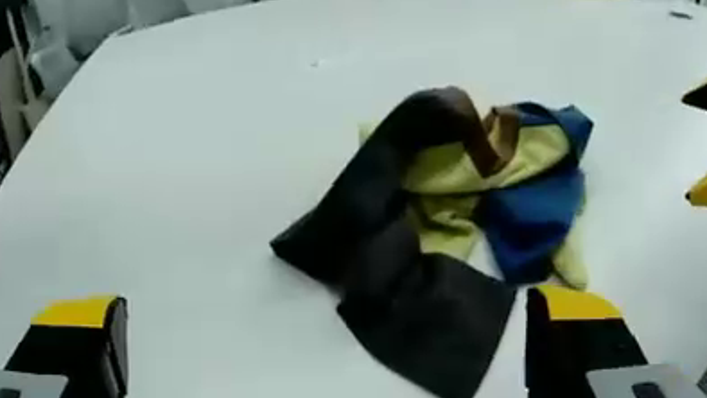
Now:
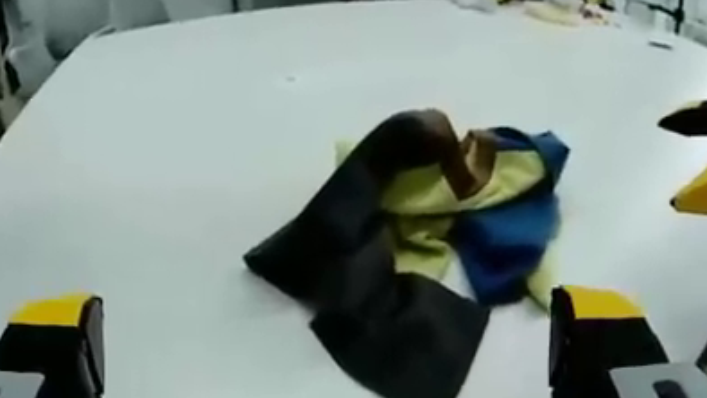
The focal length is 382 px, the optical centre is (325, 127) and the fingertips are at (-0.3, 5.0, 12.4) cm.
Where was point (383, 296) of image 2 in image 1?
[408, 278]
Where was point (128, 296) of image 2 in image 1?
[155, 289]
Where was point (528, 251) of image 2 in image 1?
[554, 228]
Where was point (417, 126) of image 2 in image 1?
[438, 104]
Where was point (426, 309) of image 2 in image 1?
[451, 290]
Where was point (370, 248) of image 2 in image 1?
[394, 229]
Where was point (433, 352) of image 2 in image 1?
[458, 333]
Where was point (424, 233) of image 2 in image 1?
[449, 213]
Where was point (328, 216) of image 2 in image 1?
[352, 198]
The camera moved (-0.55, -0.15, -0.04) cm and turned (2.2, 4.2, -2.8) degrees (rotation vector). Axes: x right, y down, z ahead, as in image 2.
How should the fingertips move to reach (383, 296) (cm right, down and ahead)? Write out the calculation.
Match in image 1: (408, 278)
Lens distortion: too large to triangulate
Depth by eye ≈ 21.5 cm
Right of the camera ≈ 3.5 cm
Down from the camera ≈ 10.4 cm
Offset = (right, down, depth) − fingertips = (3.5, 10.4, 21.5) − (-0.3, 5.0, 12.4) = (3.8, 5.4, 9.1) cm
Would closing now pinch that exact spot? no
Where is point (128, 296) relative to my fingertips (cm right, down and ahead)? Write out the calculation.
Match in image 1: (155, 289)
Lens distortion: too large to triangulate
Depth by eye ≈ 22.6 cm
Right of the camera ≈ -14.1 cm
Down from the camera ≈ 12.1 cm
Offset = (right, down, depth) − fingertips = (-14.1, 12.1, 22.6) − (-0.3, 5.0, 12.4) = (-13.8, 7.1, 10.2) cm
Would closing now pinch that exact spot? no
